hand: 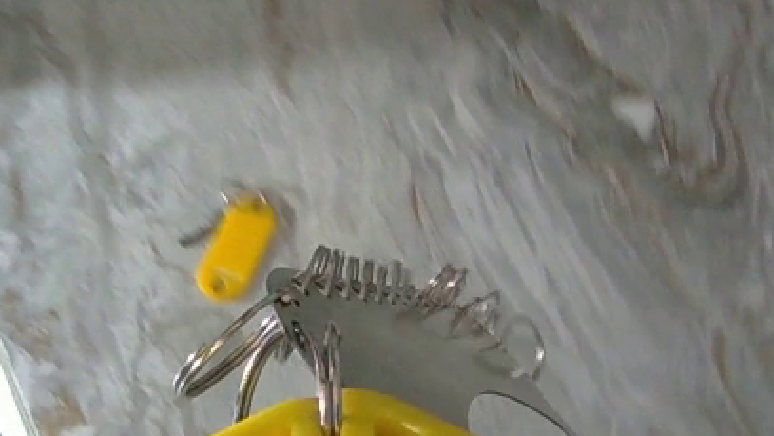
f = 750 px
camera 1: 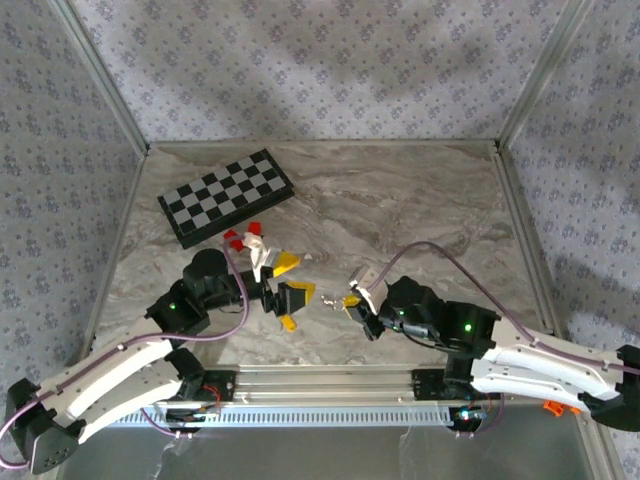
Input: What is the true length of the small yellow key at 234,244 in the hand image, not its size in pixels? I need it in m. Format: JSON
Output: {"value_m": 0.051}
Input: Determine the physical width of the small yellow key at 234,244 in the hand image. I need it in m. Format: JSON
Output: {"value_m": 0.027}
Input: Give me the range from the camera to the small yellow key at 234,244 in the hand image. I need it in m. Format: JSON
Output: {"value_m": 0.319}
